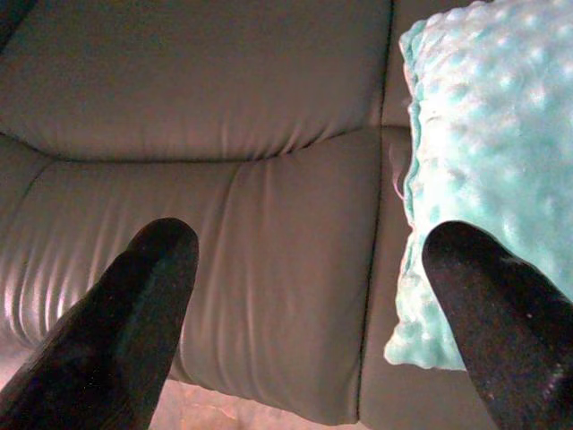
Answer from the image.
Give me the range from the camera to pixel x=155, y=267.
7.4 cm
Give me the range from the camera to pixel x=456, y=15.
23.2 cm
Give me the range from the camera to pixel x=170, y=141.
38.8 cm
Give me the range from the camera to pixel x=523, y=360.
6.5 cm
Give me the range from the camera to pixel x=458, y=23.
22.6 cm
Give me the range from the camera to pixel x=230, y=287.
31.3 cm
